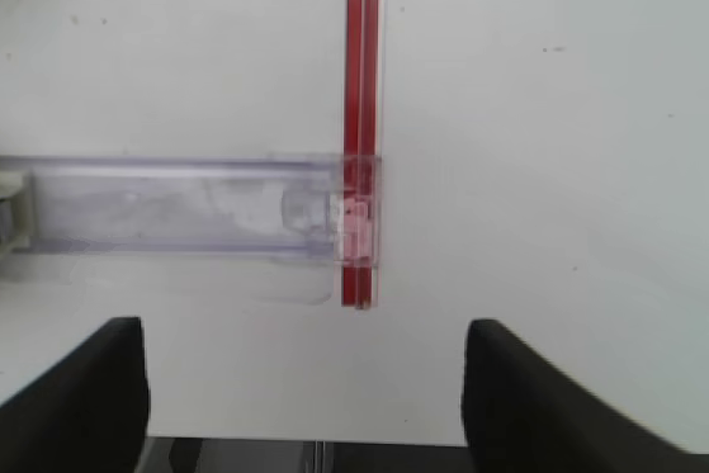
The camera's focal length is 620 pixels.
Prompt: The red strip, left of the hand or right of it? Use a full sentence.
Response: To center on the red strip, the arm must translate right.

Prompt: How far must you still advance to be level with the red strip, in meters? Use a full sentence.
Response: The approach depth from the fingertips to the red strip is about 0.096 m.

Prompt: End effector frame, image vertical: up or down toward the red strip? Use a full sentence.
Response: In the wrist camera image, pointing straight at the red strip requires the gripper to move up.

